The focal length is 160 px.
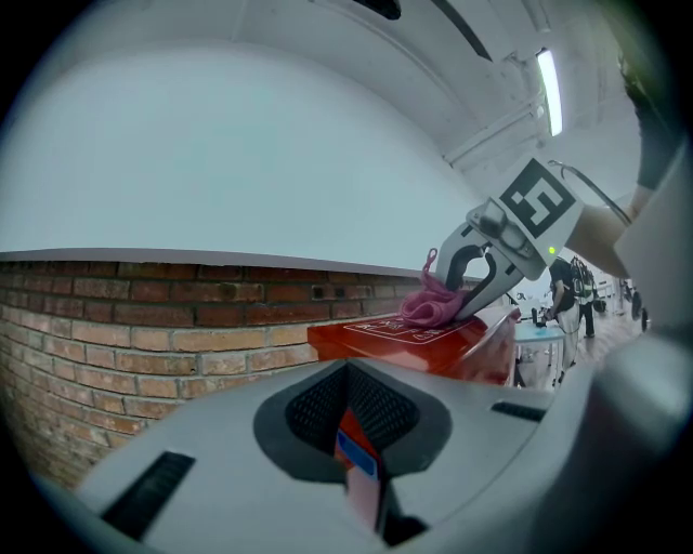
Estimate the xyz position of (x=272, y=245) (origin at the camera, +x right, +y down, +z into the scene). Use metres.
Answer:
(-0.142, -0.065, 0.305)

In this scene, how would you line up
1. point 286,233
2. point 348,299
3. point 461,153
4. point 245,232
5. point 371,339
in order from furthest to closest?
point 461,153
point 348,299
point 286,233
point 245,232
point 371,339

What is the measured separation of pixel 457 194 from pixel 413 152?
65.9 centimetres

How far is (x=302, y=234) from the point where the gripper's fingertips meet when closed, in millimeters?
296

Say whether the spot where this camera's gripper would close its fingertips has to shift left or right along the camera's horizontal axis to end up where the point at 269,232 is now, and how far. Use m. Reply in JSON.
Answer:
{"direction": "left", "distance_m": 0.159}

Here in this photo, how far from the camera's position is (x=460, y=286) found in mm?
202

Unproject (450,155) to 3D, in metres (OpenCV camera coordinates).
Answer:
(1.192, -1.375, 1.391)

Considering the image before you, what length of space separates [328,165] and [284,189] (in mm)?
191

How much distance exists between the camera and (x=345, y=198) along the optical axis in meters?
0.44

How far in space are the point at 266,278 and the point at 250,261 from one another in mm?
101

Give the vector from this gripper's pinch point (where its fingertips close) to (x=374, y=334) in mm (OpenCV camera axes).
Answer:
(22, 4, 48)

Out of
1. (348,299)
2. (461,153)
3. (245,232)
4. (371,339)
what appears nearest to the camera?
(371,339)

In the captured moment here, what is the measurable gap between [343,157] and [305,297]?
1.577 feet

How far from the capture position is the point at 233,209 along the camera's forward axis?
27.6 centimetres

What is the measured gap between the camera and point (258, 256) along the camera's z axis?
30.3 cm

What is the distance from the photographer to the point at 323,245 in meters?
0.37

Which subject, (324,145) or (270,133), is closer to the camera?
(270,133)

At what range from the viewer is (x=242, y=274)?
388 mm

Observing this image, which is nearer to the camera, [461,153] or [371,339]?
[371,339]

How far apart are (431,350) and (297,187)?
1.365 feet

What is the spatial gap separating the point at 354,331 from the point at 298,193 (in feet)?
1.13

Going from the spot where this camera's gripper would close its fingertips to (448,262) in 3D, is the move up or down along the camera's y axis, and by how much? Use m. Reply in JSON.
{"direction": "up", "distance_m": 0.072}

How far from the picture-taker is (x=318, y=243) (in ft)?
1.19

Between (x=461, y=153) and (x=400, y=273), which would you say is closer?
(x=400, y=273)

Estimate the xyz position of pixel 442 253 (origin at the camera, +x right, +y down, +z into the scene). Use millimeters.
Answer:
(124, -31, 189)

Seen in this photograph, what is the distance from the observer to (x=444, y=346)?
11.6cm

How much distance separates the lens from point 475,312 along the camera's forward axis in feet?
0.53
